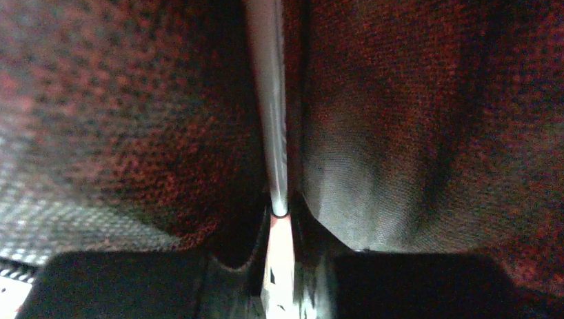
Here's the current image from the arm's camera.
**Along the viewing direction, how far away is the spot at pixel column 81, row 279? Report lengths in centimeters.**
3.2

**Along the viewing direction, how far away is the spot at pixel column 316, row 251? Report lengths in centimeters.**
7.9

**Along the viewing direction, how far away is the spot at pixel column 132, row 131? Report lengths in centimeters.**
6.2

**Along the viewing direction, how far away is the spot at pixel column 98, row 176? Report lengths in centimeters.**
6.1

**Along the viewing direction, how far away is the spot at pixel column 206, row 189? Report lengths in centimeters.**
8.7

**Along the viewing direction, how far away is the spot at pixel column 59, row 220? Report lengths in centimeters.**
6.1

